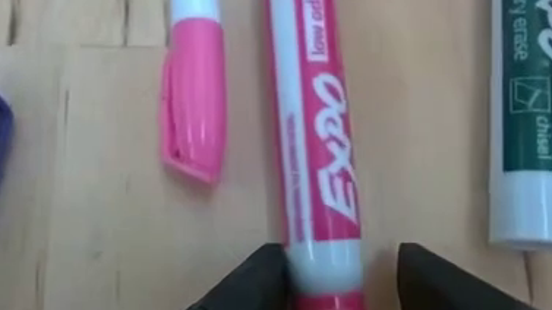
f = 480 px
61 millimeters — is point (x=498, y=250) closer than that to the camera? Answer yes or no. No
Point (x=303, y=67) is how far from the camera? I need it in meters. 0.095 meters
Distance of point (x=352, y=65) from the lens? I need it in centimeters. 11.6 centimeters
